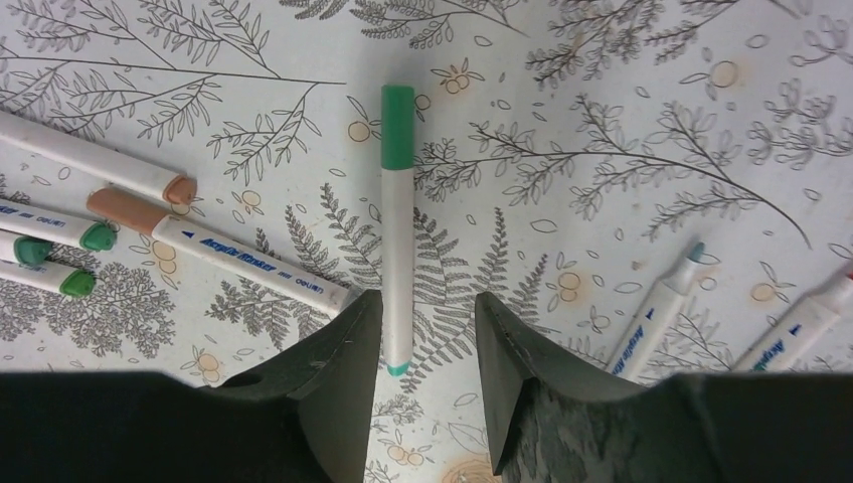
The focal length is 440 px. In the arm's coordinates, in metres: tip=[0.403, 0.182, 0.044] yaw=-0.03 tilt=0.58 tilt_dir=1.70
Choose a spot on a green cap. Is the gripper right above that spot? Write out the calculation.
Green cap: at (398, 95)
Spot straight below the gripper: (438, 261)
Error right in the image ≈ -0.013 m
Error up in the image ≈ 0.068 m
Image right, in the arm's axes = (cos(yaw), sin(yaw)) = (cos(-0.03), sin(-0.03)) = (1.000, -0.030)
Image up, in the arm's axes = (-sin(yaw), cos(yaw)) = (0.030, 1.000)
Move = error right × image right + error up × image up = -0.013 × (1.000, -0.030) + 0.068 × (0.030, 1.000) = (-0.011, 0.068) m
Target = tip + move = (0.403, 0.182) + (-0.011, 0.068) = (0.392, 0.250) m
Distance to move = √((-0.011)² + 0.068²) = 0.069 m
Lined up (within 0.02 m)? 0.069 ≥ 0.02, so no
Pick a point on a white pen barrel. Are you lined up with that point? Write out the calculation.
White pen barrel: at (398, 180)
Spot straight below the gripper: (438, 261)
Error right in the image ≈ -0.015 m
Error up in the image ≈ 0.037 m
Image right, in the arm's axes = (cos(yaw), sin(yaw)) = (cos(-0.03), sin(-0.03)) = (1.000, -0.030)
Image up, in the arm's axes = (-sin(yaw), cos(yaw)) = (0.030, 1.000)
Move = error right × image right + error up × image up = -0.015 × (1.000, -0.030) + 0.037 × (0.030, 1.000) = (-0.014, 0.037) m
Target = tip + move = (0.403, 0.182) + (-0.014, 0.037) = (0.389, 0.219) m
Distance to move = √((-0.014)² + 0.037²) = 0.040 m
Lined up (within 0.02 m)? 0.040 ≥ 0.02, so no
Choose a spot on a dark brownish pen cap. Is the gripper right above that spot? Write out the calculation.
Dark brownish pen cap: at (111, 203)
Spot straight below the gripper: (438, 261)
Error right in the image ≈ -0.138 m
Error up in the image ≈ 0.026 m
Image right, in the arm's axes = (cos(yaw), sin(yaw)) = (cos(-0.03), sin(-0.03)) = (1.000, -0.030)
Image up, in the arm's axes = (-sin(yaw), cos(yaw)) = (0.030, 1.000)
Move = error right × image right + error up × image up = -0.138 × (1.000, -0.030) + 0.026 × (0.030, 1.000) = (-0.137, 0.030) m
Target = tip + move = (0.403, 0.182) + (-0.137, 0.030) = (0.266, 0.212) m
Distance to move = √((-0.137)² + 0.030²) = 0.140 m
Lined up (within 0.02 m)? 0.140 ≥ 0.02, so no
